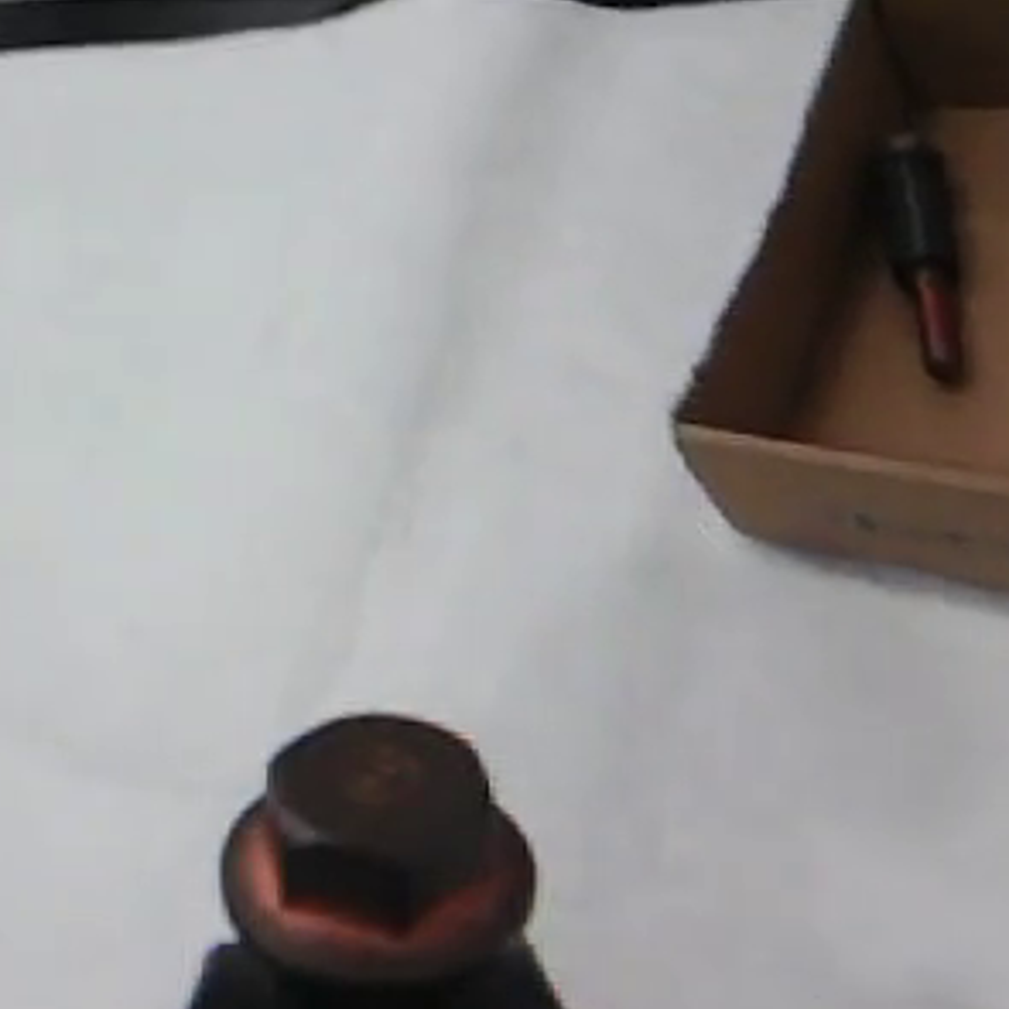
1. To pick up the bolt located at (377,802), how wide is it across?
0.013m.
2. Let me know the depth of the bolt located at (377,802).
0.096m.
